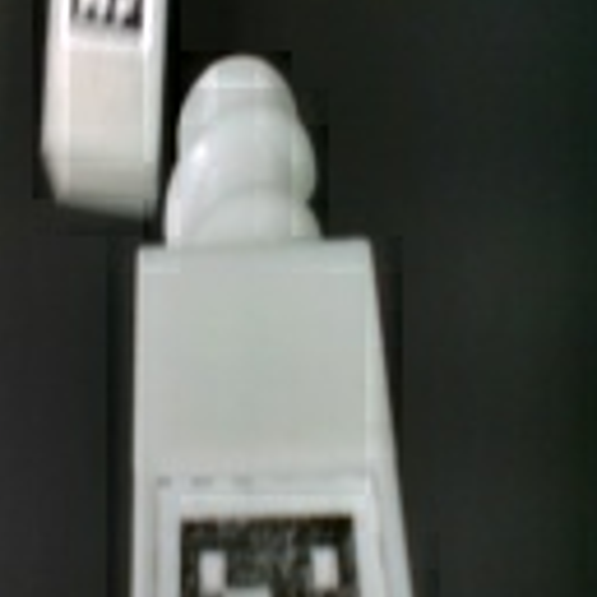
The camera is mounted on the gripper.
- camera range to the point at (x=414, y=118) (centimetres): 23.9
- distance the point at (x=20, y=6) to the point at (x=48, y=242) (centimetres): 4.2
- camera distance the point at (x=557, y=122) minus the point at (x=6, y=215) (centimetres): 4.1
